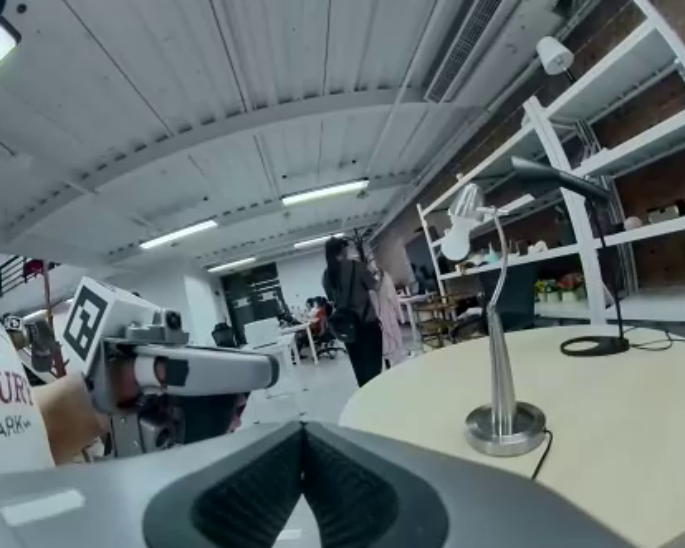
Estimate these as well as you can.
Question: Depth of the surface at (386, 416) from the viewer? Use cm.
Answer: It's roughly 56.8cm from the lens.

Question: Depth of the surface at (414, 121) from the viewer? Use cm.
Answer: It's roughly 281.0cm from the lens.

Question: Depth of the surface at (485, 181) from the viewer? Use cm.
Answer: It's roughly 238.7cm from the lens.

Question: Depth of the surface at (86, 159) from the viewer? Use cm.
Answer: It's roughly 150.9cm from the lens.

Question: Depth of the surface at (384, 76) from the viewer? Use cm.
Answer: It's roughly 200.6cm from the lens.

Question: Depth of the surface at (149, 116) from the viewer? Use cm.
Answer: It's roughly 151.9cm from the lens.

